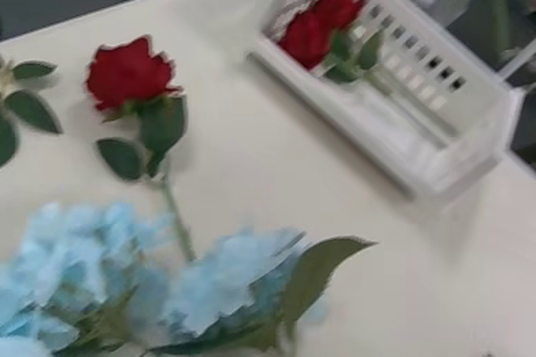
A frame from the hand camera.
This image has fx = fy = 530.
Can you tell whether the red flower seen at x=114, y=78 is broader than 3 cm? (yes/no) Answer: yes
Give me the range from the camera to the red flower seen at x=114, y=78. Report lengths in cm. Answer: 50.9
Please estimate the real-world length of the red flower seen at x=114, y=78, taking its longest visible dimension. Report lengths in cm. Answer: 8.4
